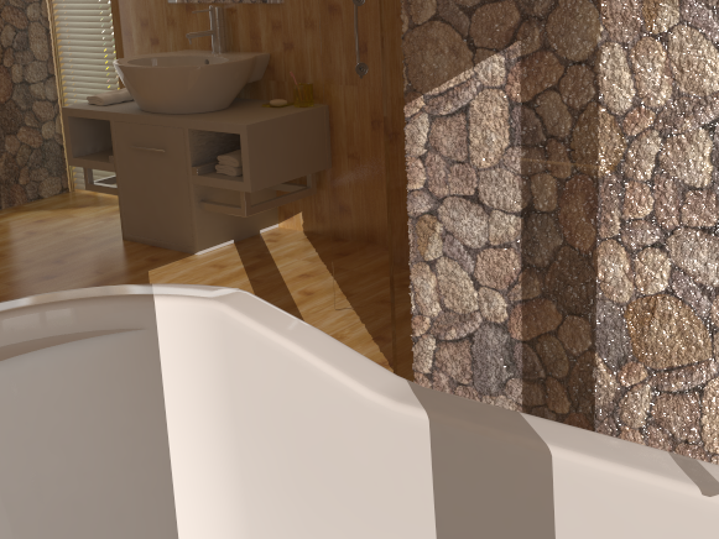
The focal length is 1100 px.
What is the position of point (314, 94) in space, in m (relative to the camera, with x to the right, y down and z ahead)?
(-0.19, -0.73, 4.56)

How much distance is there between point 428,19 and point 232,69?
192cm

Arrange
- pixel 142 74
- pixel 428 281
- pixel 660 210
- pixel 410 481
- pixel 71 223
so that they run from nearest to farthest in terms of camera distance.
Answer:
pixel 410 481 → pixel 660 210 → pixel 428 281 → pixel 142 74 → pixel 71 223

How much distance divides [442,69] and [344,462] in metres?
1.24

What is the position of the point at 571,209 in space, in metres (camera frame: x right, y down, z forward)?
(0.49, -0.14, 2.55)

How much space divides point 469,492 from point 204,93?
122 inches

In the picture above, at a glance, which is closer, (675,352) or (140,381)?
(140,381)

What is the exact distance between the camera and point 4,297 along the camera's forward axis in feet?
13.5

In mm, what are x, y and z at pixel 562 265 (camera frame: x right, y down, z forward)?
(477, -11, 2600)

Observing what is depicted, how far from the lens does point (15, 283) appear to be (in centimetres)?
427

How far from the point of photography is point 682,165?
2353 mm

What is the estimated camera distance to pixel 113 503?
1922 mm

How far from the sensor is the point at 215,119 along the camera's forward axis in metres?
4.32

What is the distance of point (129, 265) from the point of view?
444cm

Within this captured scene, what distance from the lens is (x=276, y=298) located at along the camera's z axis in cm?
396

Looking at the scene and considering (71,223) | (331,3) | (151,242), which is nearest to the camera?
(331,3)

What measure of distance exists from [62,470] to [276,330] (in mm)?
466

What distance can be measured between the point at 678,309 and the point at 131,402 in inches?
48.6

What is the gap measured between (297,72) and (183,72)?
0.51 meters

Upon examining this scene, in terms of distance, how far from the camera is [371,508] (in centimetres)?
171

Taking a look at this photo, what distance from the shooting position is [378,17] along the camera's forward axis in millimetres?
3486

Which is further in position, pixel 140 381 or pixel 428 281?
pixel 428 281

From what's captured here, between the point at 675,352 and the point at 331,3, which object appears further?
the point at 331,3
